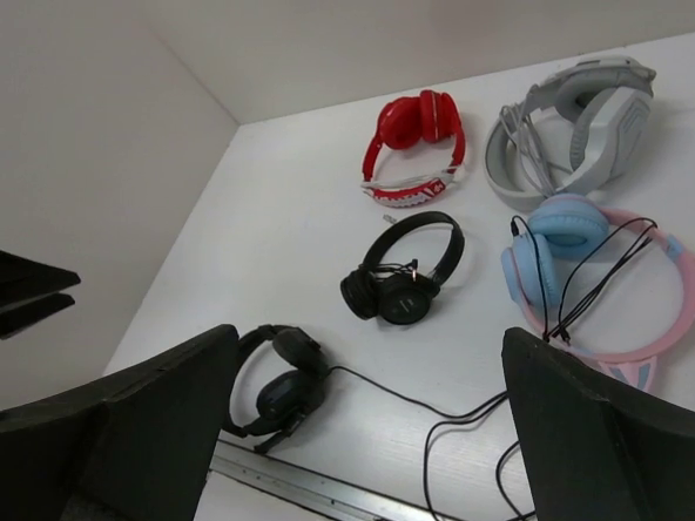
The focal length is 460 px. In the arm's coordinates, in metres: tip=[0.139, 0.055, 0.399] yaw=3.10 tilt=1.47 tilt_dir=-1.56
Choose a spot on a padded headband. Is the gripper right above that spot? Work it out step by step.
Padded headband: at (447, 264)
Spot straight below the gripper: (571, 497)
Error right in the picture ≈ -0.088 m
Error up in the picture ≈ 0.270 m
Picture right, in the arm's axes = (cos(yaw), sin(yaw)) = (cos(3.10), sin(3.10)) = (-0.999, 0.042)
Picture up, in the arm's axes = (-sin(yaw), cos(yaw)) = (-0.042, -0.999)
Move = error right · picture right + error up · picture up = -0.088 · (-0.999, 0.042) + 0.270 · (-0.042, -0.999) = (0.077, -0.273) m
Target = tip + move = (0.139, 0.055) + (0.077, -0.273) = (0.216, -0.218) m
Distance to move = √(0.077² + (-0.273)²) = 0.284 m
Lined up (within 0.02 m)? 0.284 ≥ 0.02, so no
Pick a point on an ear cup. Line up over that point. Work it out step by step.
Ear cup: at (569, 222)
Spot straight below the gripper: (571, 497)
Error right in the picture ≈ 0.063 m
Error up in the picture ≈ 0.263 m
Picture right, in the arm's axes = (cos(yaw), sin(yaw)) = (cos(3.10), sin(3.10)) = (-0.999, 0.042)
Picture up, in the arm's axes = (-sin(yaw), cos(yaw)) = (-0.042, -0.999)
Move = error right · picture right + error up · picture up = 0.063 · (-0.999, 0.042) + 0.263 · (-0.042, -0.999) = (-0.074, -0.260) m
Target = tip + move = (0.139, 0.055) + (-0.074, -0.260) = (0.065, -0.205) m
Distance to move = √((-0.074)² + (-0.260)²) = 0.270 m
Lined up already (within 0.02 m)? 0.270 ≥ 0.02, so no
